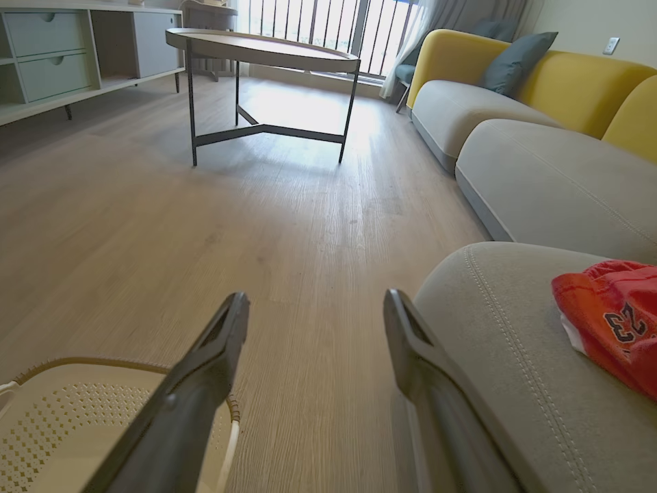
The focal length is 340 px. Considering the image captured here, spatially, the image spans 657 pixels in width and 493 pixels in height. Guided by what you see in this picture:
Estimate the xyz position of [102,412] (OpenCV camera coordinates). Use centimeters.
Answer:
(-31.7, 23.3, 45.2)

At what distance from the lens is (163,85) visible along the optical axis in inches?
100.08

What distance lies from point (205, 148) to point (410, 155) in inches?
43.59

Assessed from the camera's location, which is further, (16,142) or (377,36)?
(377,36)

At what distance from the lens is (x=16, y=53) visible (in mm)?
1085

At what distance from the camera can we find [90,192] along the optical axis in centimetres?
109.1

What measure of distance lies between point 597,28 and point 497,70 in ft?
1.97

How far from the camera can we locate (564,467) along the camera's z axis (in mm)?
239

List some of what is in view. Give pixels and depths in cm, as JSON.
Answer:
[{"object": "seat", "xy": [511, 383], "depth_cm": 30.7}]

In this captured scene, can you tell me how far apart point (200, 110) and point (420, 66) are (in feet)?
5.57

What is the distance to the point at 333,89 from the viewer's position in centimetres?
328.8

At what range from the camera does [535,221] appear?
932mm

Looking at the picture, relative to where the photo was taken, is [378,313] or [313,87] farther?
[313,87]

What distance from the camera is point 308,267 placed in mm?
935

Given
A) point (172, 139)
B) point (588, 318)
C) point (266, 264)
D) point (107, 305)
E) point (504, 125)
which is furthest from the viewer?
point (172, 139)

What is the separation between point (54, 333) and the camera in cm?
63.6

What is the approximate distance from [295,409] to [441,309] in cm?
32.1

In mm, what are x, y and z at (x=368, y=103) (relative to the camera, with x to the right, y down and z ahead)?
(363, -1306, 3088)
